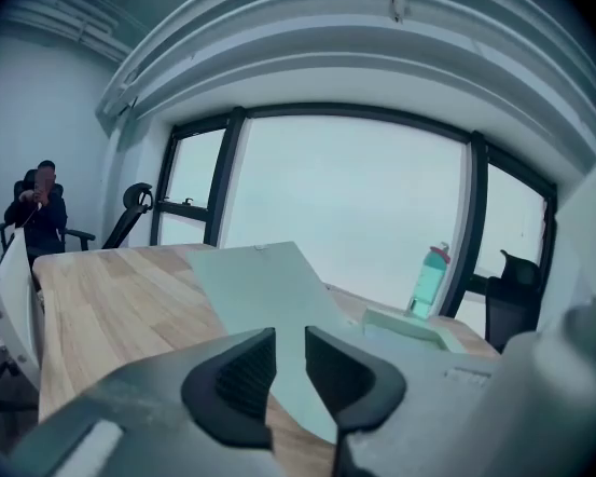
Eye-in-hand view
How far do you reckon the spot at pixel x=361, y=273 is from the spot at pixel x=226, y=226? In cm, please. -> 100.8 cm
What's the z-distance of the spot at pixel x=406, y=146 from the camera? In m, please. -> 0.815 m
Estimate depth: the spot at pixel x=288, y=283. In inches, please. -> 12.8 in
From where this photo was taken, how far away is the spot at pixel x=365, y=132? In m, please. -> 0.883 m
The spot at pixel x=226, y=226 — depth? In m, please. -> 1.183 m
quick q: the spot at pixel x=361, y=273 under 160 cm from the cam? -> Yes
